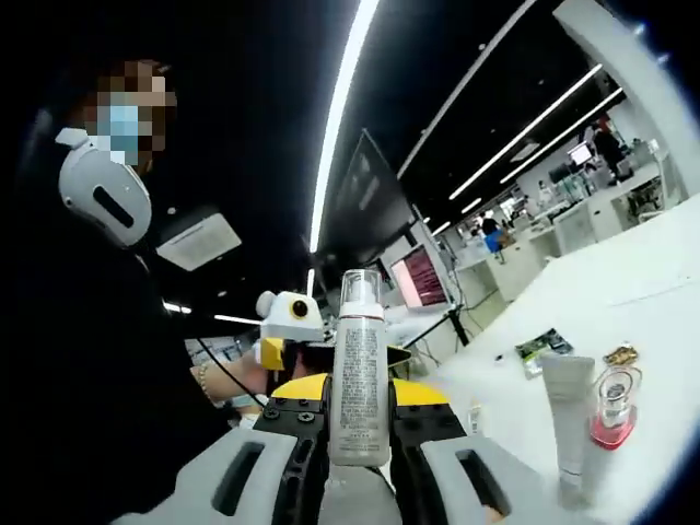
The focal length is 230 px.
> Estimate the distance from the camera to the point at (506, 163). Report lengths in meters.
4.74m
> What's the straight distance from the point at (456, 386) over to the point at (518, 155) (meters)?
6.35m
> Depth reading at the point at (301, 203) (meters)?
3.43m
> Quick one: depth of the point at (514, 208) (meters)?
4.72m
> Find the depth of the point at (301, 397). Report lengths in meters.
0.08m
> What is the distance between the camera and the point at (456, 386) (meters)?
0.49m
